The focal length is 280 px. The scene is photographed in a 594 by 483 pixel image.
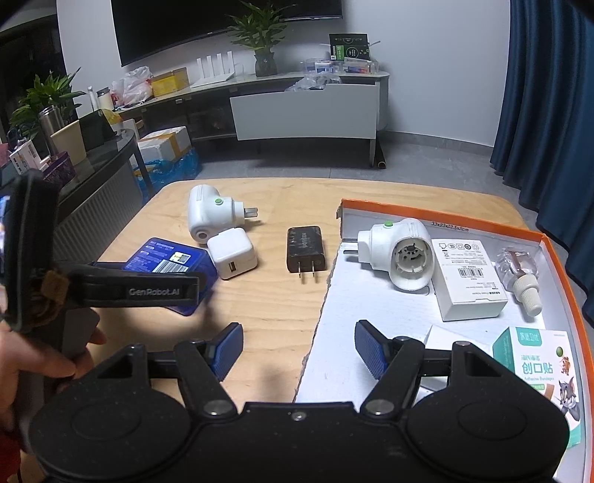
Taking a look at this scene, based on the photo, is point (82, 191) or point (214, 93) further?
point (214, 93)

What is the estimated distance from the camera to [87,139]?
51.9 cm

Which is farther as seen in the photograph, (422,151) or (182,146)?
(422,151)

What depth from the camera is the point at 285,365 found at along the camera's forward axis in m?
0.19

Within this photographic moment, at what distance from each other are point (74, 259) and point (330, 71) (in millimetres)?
1098

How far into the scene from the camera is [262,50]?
0.96 m

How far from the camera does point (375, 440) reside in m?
0.05

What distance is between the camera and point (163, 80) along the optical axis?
109.6 centimetres

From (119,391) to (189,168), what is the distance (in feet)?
4.30

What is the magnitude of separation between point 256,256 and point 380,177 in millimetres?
1000

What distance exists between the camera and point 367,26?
95.1cm

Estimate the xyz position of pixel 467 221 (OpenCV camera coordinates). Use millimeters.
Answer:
(156, -37, 222)

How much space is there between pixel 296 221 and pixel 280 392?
194 millimetres

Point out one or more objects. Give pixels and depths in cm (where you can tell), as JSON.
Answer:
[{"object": "bandage box", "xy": [538, 372]}, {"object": "orange-rimmed tray", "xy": [438, 217], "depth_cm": 22.9}, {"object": "white carton", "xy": [468, 279], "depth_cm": 19.4}, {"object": "dark glass side table", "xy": [93, 164]}, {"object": "small clear bottle", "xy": [520, 271]}]

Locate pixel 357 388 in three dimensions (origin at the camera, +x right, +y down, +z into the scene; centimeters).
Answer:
(3.9, 8.5, 17.1)

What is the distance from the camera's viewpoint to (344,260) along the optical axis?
25.8 cm

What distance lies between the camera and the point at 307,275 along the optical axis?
0.825ft

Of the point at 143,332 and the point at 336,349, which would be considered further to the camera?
the point at 143,332
